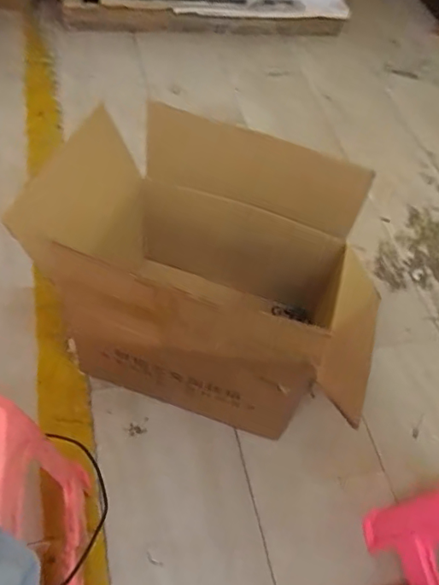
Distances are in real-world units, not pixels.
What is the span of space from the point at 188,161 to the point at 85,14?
1.231 metres

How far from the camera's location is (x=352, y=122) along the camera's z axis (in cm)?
181.9

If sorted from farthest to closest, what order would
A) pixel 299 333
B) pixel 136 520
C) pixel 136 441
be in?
pixel 136 441 → pixel 136 520 → pixel 299 333

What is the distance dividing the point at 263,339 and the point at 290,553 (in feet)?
1.494

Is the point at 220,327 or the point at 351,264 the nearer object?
the point at 220,327

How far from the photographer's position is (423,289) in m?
1.371

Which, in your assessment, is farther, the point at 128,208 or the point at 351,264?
the point at 128,208

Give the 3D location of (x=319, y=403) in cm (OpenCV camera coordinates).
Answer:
(21.5, 24.1, 110.5)

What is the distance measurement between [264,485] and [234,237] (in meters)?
0.553

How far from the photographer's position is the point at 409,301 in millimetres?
1355

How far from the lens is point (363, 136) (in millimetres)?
1768

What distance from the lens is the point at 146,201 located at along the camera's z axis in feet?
3.992

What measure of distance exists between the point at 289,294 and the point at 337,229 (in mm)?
222

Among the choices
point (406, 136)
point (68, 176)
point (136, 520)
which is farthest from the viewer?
point (406, 136)

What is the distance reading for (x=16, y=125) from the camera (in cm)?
178.2

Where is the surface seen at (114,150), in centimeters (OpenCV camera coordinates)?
(-23.1, -31.0, 114.5)

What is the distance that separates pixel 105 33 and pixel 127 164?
101.7 cm

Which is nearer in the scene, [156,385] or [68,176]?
[156,385]

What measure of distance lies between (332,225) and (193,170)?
0.319m

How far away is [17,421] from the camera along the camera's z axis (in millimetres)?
658

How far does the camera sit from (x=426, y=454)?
1089mm

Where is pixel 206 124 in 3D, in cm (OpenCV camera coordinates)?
(-2.6, -33.3, 104.0)

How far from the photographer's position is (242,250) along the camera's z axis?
4.023ft
